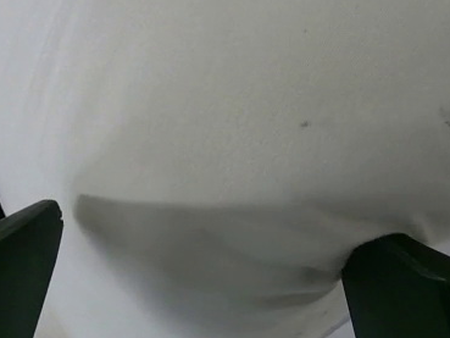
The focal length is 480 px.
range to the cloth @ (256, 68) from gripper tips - 5 cm
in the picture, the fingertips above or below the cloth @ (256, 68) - below
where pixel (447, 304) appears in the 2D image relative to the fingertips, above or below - below
